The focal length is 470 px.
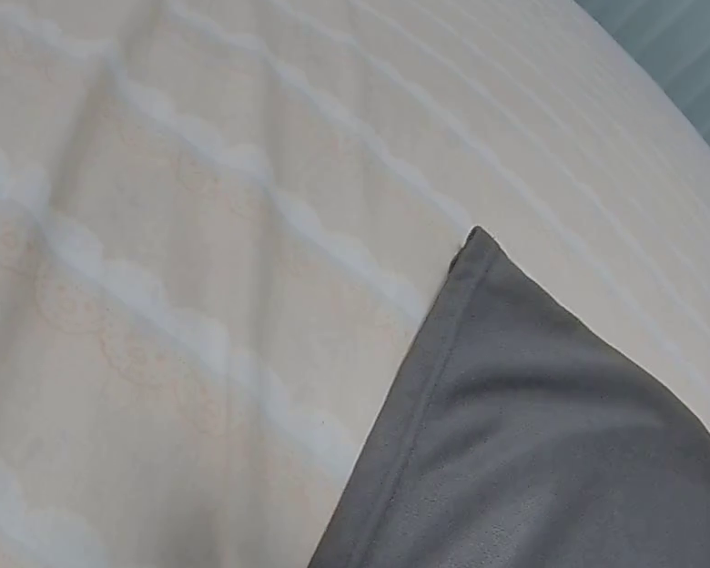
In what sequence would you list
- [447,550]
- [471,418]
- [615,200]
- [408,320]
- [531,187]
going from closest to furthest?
1. [447,550]
2. [471,418]
3. [408,320]
4. [531,187]
5. [615,200]

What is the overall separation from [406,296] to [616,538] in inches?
6.09

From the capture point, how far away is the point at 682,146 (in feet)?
2.473

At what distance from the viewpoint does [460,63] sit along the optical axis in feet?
1.287

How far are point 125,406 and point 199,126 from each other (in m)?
0.133

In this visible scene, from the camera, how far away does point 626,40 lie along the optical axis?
4.105 ft

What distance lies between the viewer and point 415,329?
0.204m

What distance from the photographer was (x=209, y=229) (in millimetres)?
184

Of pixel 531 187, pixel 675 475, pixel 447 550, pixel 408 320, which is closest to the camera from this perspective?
pixel 447 550

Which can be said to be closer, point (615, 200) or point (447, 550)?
point (447, 550)

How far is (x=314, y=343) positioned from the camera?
6.96 inches

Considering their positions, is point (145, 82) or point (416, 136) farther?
point (416, 136)

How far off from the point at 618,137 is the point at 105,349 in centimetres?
57.2

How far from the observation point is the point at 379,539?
137 mm

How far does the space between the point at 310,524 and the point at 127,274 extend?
105mm

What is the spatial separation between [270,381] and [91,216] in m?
0.089

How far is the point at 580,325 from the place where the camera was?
0.249 meters

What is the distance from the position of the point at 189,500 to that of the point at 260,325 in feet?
0.221

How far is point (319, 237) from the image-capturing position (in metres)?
0.209

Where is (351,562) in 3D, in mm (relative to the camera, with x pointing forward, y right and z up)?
(129, -2, -85)

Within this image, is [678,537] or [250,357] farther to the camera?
[678,537]

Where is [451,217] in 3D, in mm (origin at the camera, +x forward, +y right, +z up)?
(261, 51, 37)

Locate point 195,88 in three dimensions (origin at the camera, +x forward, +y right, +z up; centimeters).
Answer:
(22.7, -7.5, 9.7)
